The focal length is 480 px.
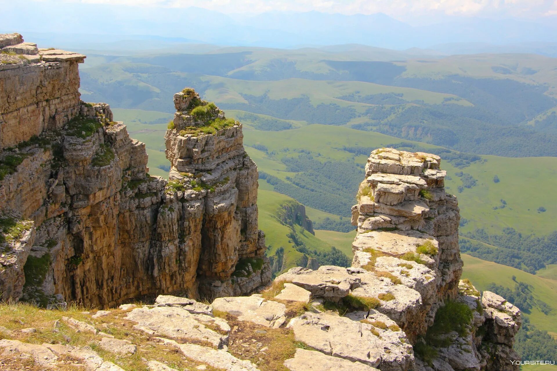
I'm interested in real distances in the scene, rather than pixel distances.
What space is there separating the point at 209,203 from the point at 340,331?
21987 millimetres

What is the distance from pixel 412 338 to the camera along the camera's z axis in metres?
31.7

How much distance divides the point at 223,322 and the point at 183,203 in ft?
65.8

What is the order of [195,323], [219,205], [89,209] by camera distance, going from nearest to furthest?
[195,323], [89,209], [219,205]

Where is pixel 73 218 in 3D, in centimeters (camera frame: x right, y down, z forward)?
(-1516, 246, 3541)

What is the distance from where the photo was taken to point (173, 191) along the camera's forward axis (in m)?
42.0

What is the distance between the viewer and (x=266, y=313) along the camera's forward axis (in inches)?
1000

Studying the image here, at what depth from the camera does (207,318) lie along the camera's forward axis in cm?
2397

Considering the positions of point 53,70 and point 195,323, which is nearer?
point 195,323

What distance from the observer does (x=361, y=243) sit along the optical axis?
117ft

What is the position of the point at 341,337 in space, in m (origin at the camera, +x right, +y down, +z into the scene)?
(3.11, 7.48, 23.53)

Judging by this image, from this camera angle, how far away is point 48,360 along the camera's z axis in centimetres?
1647

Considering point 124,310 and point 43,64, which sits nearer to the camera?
point 124,310

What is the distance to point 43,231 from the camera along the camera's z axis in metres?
32.9

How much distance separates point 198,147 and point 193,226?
285 inches

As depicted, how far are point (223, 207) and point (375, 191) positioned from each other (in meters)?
13.7

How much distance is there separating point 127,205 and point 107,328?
20307 mm

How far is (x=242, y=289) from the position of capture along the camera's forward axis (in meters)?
48.1

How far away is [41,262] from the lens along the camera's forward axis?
30891 mm

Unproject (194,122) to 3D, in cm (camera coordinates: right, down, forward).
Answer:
(-819, -617, 4675)

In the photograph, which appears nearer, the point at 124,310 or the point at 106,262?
the point at 124,310

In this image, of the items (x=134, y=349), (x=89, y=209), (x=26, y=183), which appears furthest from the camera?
(x=89, y=209)

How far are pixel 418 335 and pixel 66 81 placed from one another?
31.7 m
